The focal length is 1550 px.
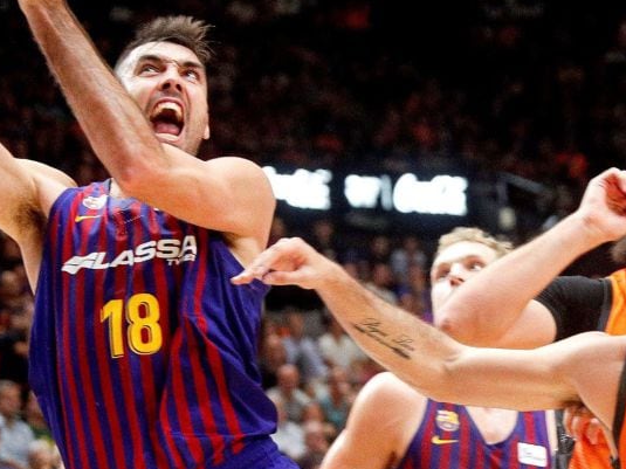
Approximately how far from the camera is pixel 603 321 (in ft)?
15.4

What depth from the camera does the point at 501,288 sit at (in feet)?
14.0

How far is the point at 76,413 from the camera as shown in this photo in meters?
3.61

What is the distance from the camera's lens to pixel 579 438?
4.63 meters

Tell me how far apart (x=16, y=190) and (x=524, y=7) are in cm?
2121

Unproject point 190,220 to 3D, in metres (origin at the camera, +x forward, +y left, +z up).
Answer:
(3.60, 0.28, 0.03)

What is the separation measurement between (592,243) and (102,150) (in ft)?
4.59

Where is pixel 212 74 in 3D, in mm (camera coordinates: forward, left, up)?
(19824, 1284, 2049)

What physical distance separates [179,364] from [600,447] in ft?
5.34

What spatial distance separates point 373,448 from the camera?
507 cm

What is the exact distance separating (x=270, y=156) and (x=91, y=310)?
45.9 ft

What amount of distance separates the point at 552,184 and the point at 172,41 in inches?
638

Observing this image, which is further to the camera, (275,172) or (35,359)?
(275,172)

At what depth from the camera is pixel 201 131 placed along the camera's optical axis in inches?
160

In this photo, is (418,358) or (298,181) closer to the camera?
(418,358)

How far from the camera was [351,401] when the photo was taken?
12564 mm

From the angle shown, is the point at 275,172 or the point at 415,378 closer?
the point at 415,378

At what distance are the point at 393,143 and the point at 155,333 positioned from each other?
16.1m

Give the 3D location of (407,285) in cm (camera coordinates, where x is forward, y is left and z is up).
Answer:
(1561, -96, -52)

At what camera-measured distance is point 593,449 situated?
4667 millimetres

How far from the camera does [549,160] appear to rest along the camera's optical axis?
2067 centimetres
